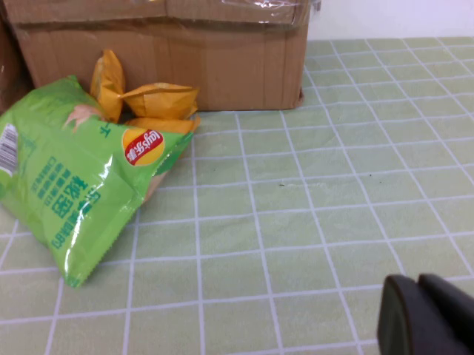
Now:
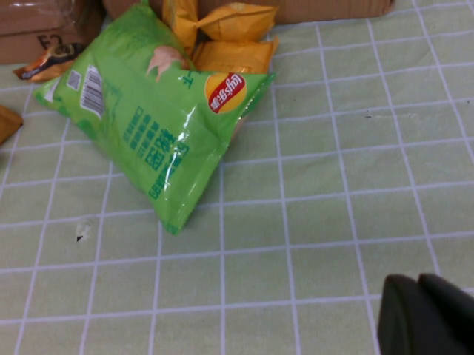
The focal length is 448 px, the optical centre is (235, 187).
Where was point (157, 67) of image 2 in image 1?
[75, 120]
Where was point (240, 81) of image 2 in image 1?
[158, 137]
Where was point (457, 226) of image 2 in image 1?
[367, 280]
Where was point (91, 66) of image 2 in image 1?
[9, 125]
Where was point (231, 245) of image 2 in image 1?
[139, 301]
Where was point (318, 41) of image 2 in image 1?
[236, 125]
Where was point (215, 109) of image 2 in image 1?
[131, 161]
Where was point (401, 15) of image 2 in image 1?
[310, 109]
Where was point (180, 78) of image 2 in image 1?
[97, 128]
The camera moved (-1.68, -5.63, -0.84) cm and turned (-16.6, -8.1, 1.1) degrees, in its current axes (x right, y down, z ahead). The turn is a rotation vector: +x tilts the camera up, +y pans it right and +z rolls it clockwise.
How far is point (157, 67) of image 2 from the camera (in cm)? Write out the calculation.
In image 1: (75, 120)
Lens distortion: small
With the camera's turn undone = (75, 120) rotated by (16.6, 8.1, -1.1) degrees = (130, -14)
Parallax in y = -14 - 67 = -81 px
Pixels from centre = -14 - 187 = -201 px
Depth = (focal length * move down - pixels from centre * move ahead) / parallax = (448 * (-5.63) - (-201) * (-0.84)) / (-81) = (-2522.24 - 168.84) / (-81) = -2691.08 / (-81) = 33.2 cm
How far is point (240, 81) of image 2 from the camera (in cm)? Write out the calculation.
In image 1: (158, 137)
Lens distortion: small
With the camera's turn undone = (158, 137) rotated by (16.6, 8.1, -1.1) degrees = (217, 0)
Parallax in y = 0 - 81 = -81 px
Pixels from centre = 0 - 187 = -187 px
Depth = (focal length * move down - pixels from centre * move ahead) / parallax = (448 * (-5.63) - (-187) * (-0.84)) / (-81) = (-2522.24 - 157.08) / (-81) = -2679.32 / (-81) = 33.1 cm
